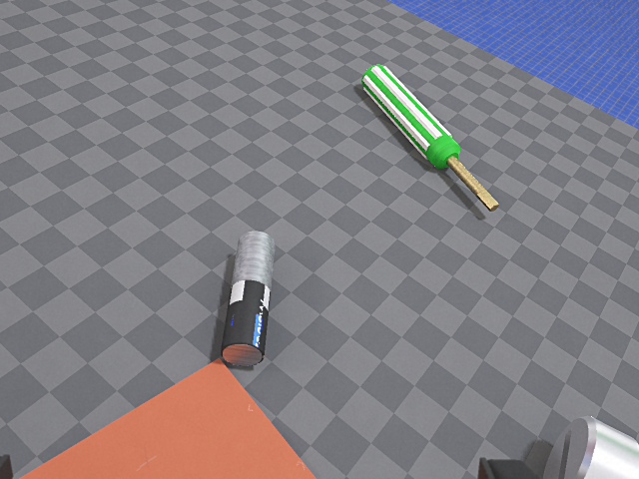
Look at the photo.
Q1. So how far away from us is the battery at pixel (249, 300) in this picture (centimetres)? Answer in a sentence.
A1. It's 19.5cm away.

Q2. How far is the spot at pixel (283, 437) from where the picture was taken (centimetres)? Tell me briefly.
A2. 18.0cm from the camera.

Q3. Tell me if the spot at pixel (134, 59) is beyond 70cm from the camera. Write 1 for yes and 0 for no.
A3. 0

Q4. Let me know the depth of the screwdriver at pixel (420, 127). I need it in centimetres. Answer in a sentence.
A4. That's 29.1cm.

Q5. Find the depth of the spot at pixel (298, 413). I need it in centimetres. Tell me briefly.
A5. Depth: 18.9cm.

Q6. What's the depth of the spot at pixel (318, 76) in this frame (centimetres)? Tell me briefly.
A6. Estimated at 33.0cm.

